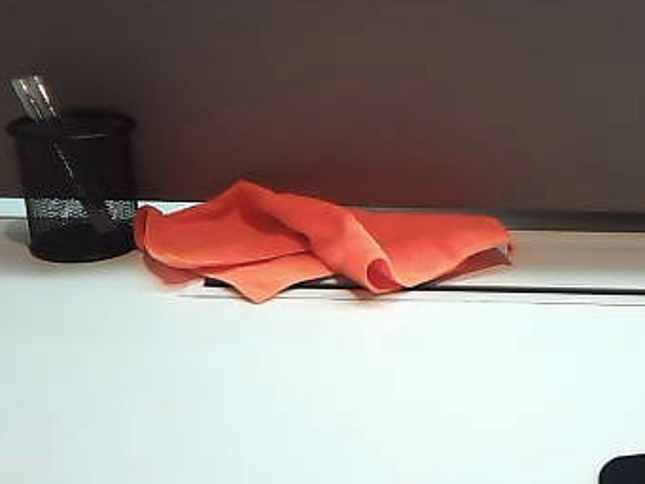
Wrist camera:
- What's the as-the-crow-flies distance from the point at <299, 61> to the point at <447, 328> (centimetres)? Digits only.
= 25.7
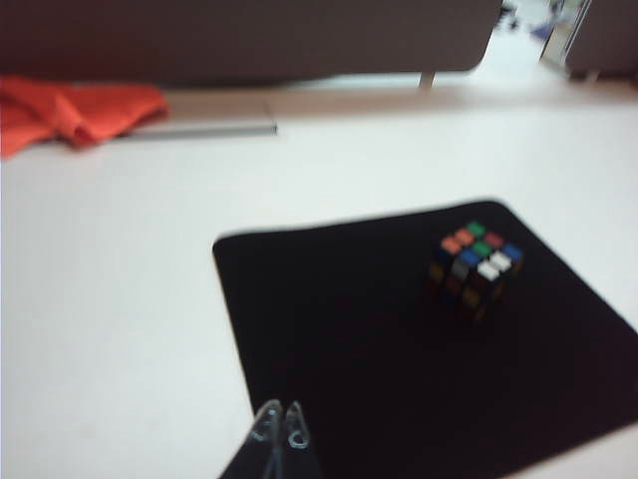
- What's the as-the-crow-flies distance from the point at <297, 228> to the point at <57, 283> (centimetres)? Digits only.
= 22.8
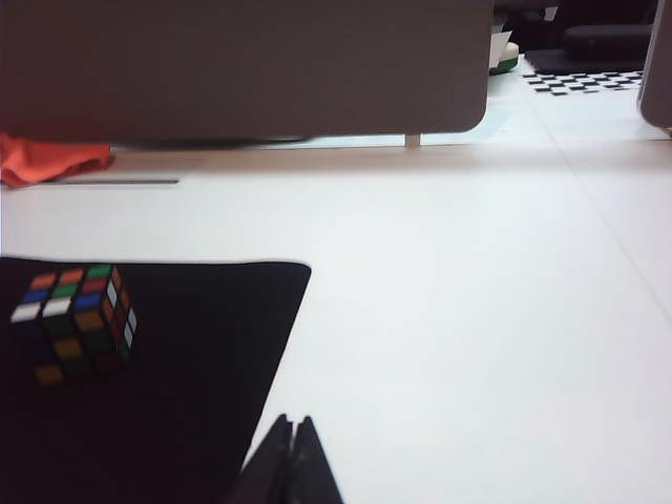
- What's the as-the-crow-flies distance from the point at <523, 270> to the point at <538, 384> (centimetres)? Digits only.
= 13.4
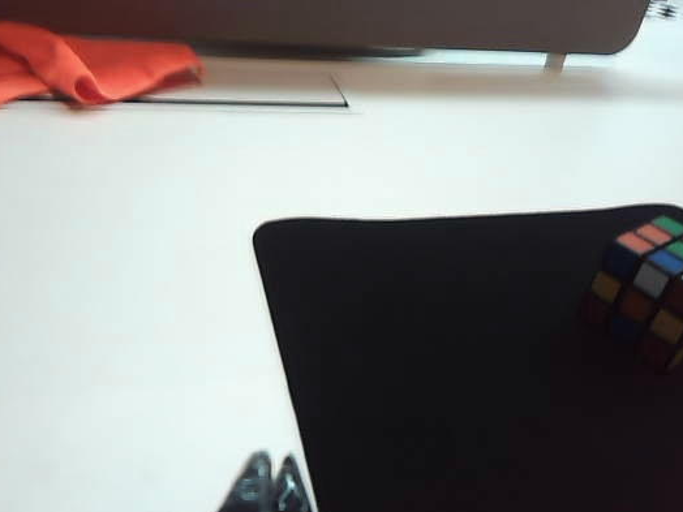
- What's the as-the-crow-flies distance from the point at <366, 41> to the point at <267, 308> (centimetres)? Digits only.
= 45.1
